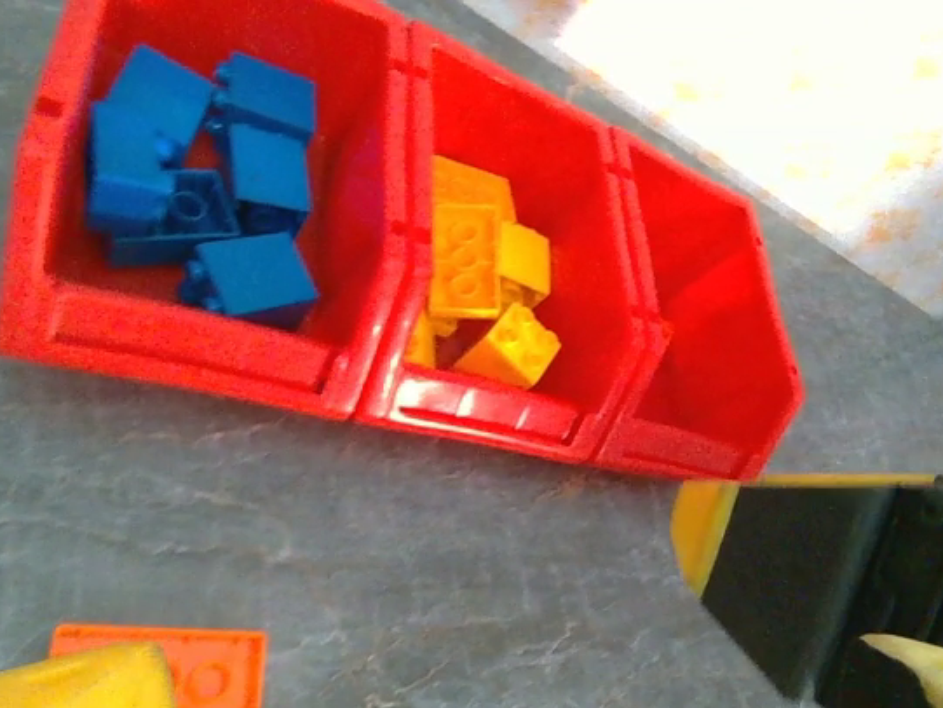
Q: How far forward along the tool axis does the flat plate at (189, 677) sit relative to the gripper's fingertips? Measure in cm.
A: Approximately 9.4 centimetres.
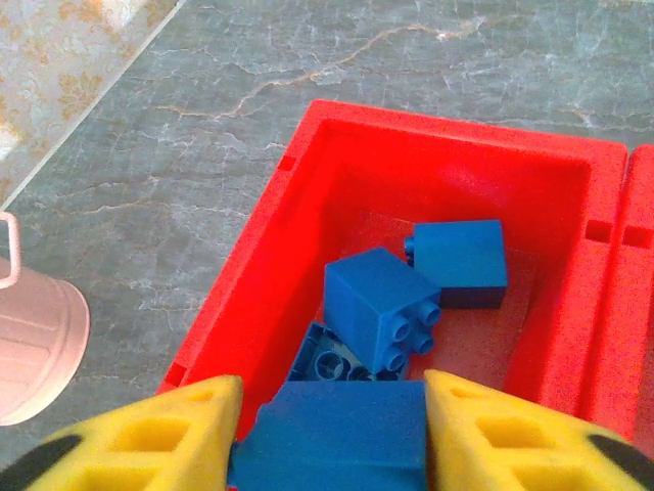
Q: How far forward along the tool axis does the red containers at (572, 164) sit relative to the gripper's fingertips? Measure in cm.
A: Approximately 6.3 centimetres.
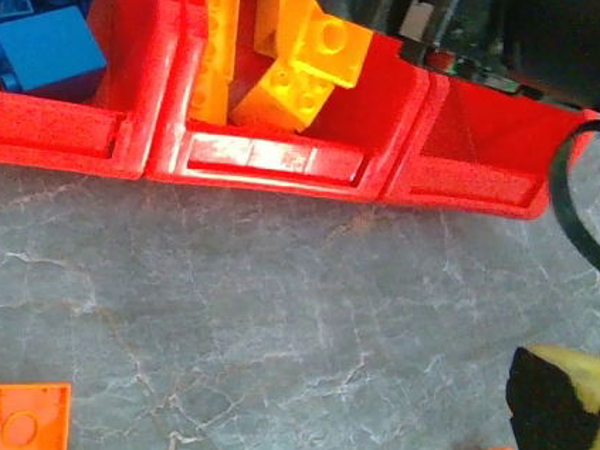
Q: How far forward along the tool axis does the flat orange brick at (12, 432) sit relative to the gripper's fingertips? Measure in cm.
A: Approximately 6.9 centimetres.
